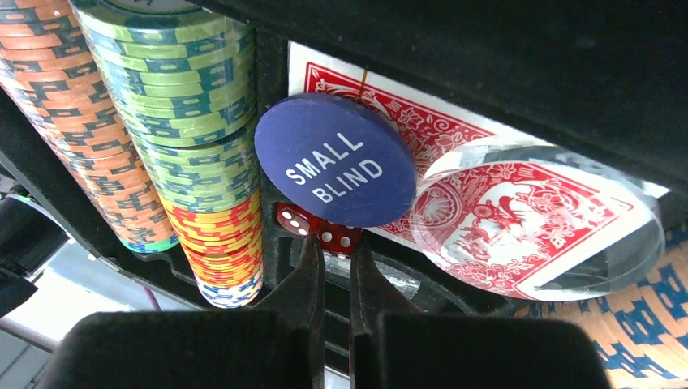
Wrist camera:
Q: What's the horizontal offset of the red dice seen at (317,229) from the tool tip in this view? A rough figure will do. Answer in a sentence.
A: It comes to 0.01 m to the left.
